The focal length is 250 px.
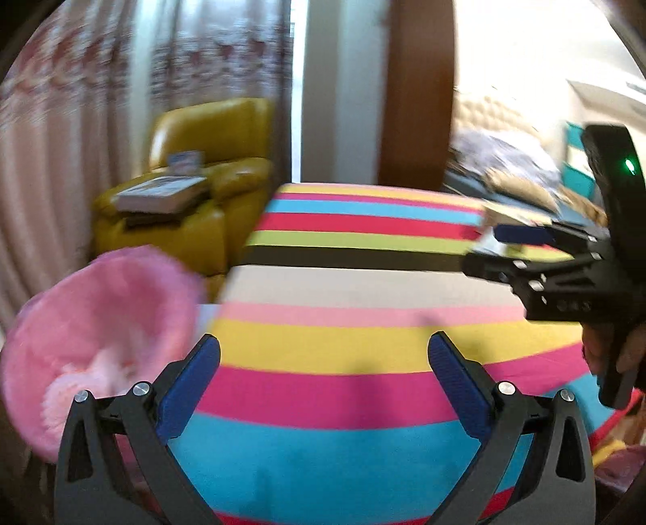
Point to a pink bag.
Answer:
[101, 335]

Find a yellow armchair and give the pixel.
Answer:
(210,182)

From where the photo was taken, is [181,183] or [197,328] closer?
[197,328]

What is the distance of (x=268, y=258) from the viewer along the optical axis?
0.293 m

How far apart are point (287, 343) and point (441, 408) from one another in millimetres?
128

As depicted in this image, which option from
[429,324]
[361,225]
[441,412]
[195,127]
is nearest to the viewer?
[441,412]

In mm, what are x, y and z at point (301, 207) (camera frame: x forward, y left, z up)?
(432, 42, 104)

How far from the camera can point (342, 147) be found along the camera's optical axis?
1.366 m

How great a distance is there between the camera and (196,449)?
0.109 meters

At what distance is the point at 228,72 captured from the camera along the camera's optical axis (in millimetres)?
1256

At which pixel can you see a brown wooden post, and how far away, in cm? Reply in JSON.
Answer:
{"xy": [416, 101], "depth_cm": 64.7}

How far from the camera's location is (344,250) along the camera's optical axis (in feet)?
1.021

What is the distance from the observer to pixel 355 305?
230 millimetres

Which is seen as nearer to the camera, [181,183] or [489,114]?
[181,183]

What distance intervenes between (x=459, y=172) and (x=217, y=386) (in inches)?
78.02

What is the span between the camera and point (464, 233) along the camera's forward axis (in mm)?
373

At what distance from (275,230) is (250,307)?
0.528 feet

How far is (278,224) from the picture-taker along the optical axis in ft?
1.224

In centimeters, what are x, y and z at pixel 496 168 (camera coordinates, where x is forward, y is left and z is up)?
(141.5, -125.9, 72.4)

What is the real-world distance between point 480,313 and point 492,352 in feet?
0.168
